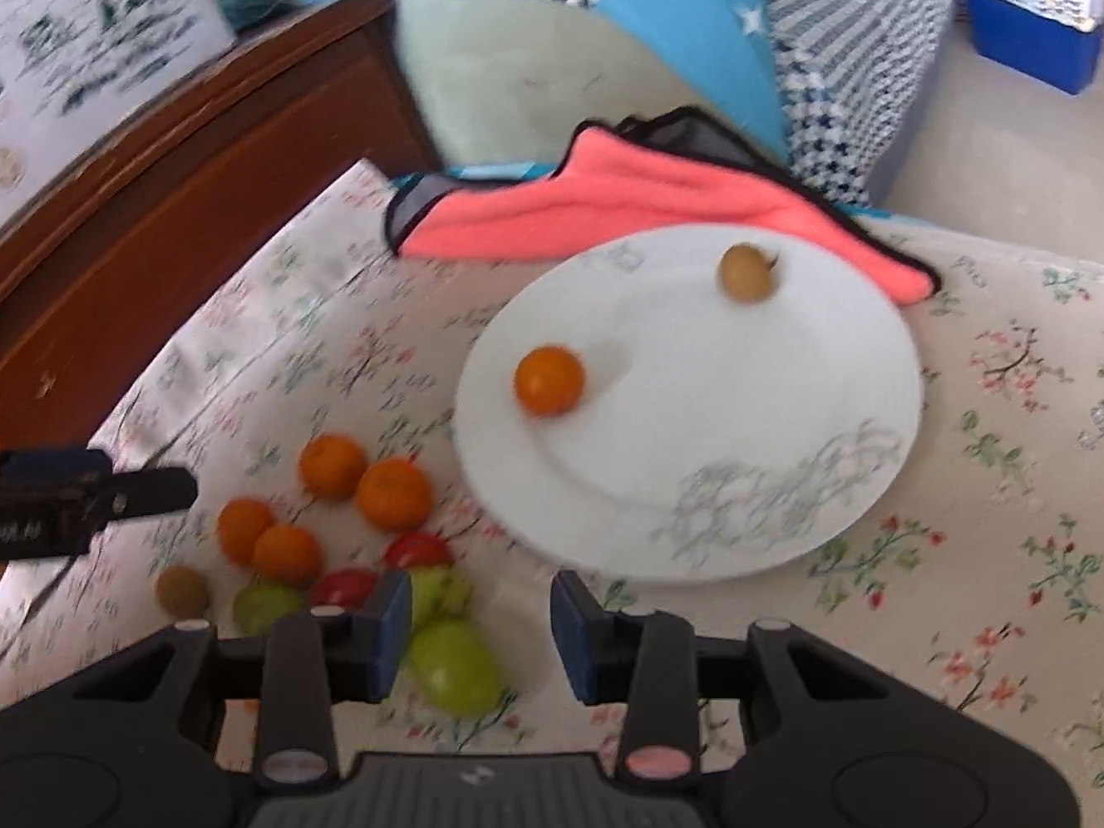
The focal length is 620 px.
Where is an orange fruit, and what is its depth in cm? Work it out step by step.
Pixel: (333, 462)
Edge pixels: (316, 496), (345, 435)
Size in the image = √((345 - 316)² + (496 - 435)²) = 68 px
Physical size ≈ 3.2 cm
Depth = focal length · physical size / size in the image = 620 · 3.2 / 68 = 29.2 cm
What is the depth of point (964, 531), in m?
0.172
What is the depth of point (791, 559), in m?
0.180
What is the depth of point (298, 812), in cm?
4.9
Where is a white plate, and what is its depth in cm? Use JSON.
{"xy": [731, 436], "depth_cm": 23.1}
